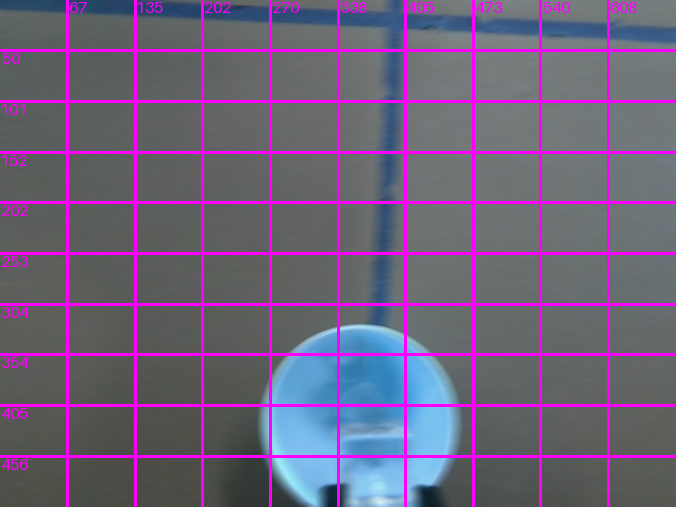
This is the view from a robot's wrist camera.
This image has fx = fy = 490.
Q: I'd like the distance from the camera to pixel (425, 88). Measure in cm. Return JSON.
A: {"estimate_cm": 29.2}
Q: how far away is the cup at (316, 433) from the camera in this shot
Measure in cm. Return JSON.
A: {"estimate_cm": 25.2}
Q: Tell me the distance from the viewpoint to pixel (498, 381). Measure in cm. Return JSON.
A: {"estimate_cm": 27.9}
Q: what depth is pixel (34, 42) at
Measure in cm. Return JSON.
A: {"estimate_cm": 29.5}
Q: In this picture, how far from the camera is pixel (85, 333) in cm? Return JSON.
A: {"estimate_cm": 28.2}
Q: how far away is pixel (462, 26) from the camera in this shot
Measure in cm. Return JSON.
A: {"estimate_cm": 29.4}
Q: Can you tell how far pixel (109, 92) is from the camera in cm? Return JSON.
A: {"estimate_cm": 29.2}
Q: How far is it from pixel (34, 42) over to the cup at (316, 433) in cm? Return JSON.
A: {"estimate_cm": 28.4}
